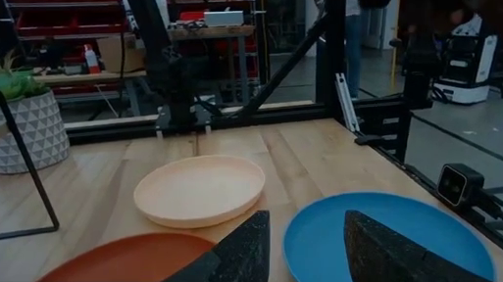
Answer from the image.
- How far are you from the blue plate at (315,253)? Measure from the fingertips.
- ~9.5 inches
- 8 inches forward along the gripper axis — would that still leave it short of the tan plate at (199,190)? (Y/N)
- Y
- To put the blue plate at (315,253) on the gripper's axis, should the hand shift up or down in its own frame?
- down
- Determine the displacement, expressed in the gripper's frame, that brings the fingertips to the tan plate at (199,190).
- 5.5 inches left; 5.4 inches down; 13.8 inches forward
